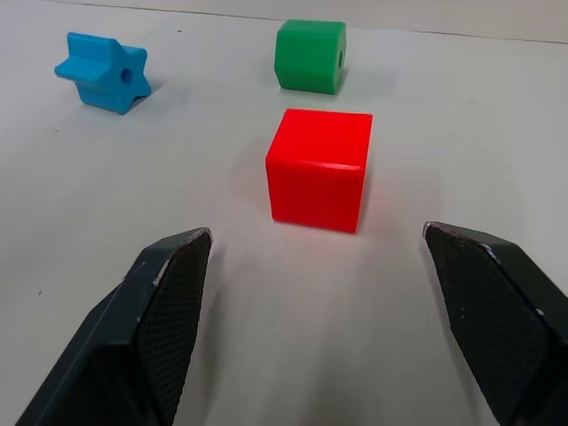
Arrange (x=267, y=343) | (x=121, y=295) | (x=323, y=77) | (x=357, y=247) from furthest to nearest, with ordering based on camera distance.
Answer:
(x=323, y=77), (x=357, y=247), (x=267, y=343), (x=121, y=295)

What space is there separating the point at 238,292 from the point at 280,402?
0.033 metres

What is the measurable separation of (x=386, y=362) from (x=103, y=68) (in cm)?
16.8

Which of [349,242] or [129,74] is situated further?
[129,74]

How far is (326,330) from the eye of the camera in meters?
0.095

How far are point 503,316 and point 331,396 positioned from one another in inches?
1.69

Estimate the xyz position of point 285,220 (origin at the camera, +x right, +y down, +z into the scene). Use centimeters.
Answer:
(0.1, 0.4, 12.0)

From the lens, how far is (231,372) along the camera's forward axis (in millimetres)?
88

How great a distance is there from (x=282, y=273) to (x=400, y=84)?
0.128m

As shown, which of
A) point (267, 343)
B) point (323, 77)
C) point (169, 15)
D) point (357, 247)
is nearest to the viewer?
point (267, 343)

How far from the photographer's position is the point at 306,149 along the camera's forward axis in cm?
10.4

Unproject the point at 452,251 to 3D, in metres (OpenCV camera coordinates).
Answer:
(0.043, 0.011, 0.087)

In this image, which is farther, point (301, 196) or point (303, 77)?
point (303, 77)

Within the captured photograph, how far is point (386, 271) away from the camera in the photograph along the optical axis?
0.107 m

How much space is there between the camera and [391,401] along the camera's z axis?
81 mm

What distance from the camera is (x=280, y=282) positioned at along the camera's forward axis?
106 mm

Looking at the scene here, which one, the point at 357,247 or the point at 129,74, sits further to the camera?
the point at 129,74

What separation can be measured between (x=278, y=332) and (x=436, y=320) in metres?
0.043

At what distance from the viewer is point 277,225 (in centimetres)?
12.2

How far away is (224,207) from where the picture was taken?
12.9 centimetres

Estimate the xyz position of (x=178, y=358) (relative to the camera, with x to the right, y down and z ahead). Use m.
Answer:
(-0.023, 0.033, 0.076)

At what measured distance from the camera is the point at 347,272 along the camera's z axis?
108 millimetres
